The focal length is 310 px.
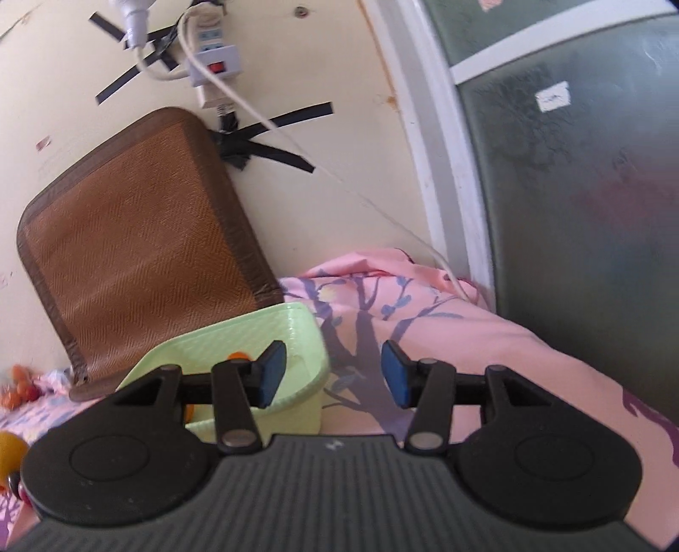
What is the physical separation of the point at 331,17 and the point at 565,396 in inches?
21.74

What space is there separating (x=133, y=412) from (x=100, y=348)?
0.476 metres

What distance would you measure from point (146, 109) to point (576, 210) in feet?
1.766

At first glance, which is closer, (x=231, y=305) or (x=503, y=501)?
(x=503, y=501)

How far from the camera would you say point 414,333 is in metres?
0.270

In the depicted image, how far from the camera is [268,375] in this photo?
102 millimetres

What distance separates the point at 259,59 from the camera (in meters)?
0.377

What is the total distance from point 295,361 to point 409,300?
6.07 inches

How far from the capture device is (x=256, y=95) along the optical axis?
390 mm

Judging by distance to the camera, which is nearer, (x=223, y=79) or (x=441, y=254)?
(x=223, y=79)

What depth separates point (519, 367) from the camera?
7.33 inches

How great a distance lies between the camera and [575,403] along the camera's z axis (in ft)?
0.441

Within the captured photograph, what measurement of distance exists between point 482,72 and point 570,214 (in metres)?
0.173

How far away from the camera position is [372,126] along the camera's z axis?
0.435 m

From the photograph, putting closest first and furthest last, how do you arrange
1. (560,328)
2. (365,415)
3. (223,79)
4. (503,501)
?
1. (503,501)
2. (365,415)
3. (560,328)
4. (223,79)

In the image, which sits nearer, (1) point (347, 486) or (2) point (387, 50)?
(1) point (347, 486)

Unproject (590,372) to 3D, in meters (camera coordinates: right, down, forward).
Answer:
(0.176, 0.068, 0.152)

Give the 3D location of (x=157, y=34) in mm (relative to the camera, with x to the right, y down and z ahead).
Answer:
(-268, -365, 325)

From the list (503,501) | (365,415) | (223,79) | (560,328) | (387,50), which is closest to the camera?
(503,501)

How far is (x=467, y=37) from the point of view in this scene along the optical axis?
25.2 cm

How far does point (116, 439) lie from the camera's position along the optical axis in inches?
1.77

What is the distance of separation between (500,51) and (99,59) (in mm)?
555

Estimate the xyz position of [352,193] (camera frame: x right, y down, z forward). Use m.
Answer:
(0.031, -0.114, 0.450)
